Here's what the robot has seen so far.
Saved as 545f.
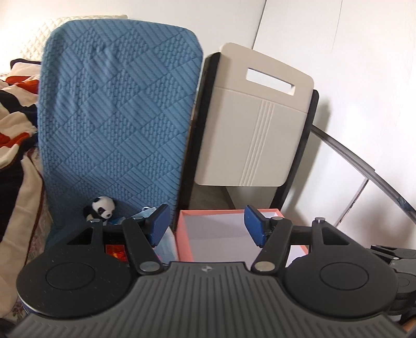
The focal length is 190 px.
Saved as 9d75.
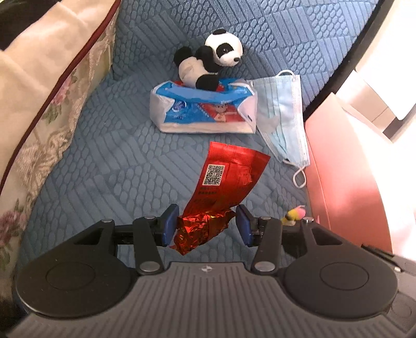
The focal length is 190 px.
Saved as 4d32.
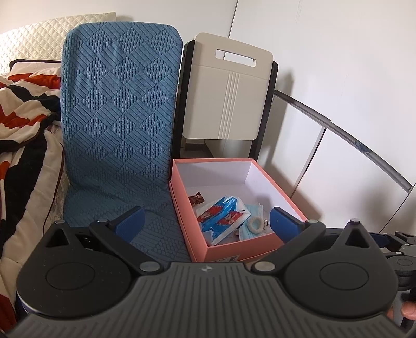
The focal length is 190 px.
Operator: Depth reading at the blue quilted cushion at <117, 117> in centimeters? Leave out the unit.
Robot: 52.2
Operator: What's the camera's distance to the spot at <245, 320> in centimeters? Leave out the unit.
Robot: 3.7
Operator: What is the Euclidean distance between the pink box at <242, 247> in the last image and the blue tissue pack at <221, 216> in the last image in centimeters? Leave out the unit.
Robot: 11.3
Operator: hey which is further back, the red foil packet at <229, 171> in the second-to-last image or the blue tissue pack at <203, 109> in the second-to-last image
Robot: blue tissue pack
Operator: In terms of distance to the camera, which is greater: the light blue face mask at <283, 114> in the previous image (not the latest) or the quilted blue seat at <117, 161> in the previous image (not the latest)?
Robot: light blue face mask
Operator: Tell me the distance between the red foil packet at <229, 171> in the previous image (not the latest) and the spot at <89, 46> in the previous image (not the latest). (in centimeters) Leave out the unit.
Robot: 21.2
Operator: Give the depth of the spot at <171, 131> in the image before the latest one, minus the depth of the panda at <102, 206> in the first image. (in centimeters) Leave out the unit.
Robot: -15.0
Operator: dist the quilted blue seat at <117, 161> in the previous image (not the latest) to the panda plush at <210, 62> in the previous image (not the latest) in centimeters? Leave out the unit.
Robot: 18.3
